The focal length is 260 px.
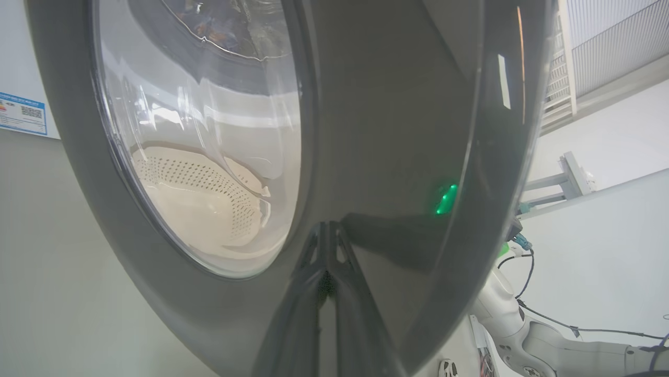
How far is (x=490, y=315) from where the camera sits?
45.3 cm

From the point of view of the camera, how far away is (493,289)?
450 mm

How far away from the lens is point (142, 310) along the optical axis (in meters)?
0.503
